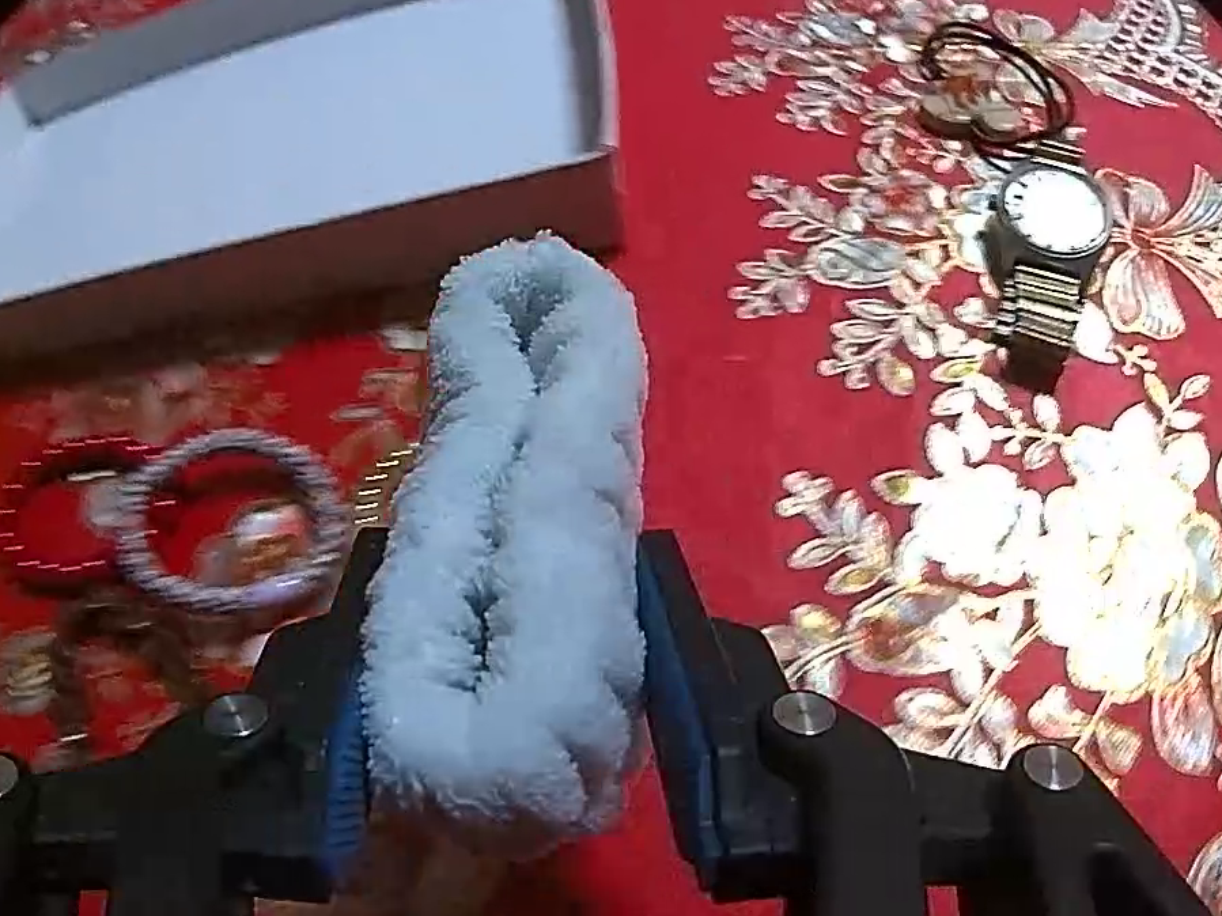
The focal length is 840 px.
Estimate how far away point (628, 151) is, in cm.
26.9
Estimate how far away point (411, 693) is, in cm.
8.7
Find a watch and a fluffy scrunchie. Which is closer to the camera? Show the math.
Watch: at (1047, 233), depth: about 18.6 cm
Fluffy scrunchie: at (503, 644), depth: about 9.0 cm
Depths: 9.0 < 18.6
Closer: fluffy scrunchie
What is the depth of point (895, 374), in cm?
18.8
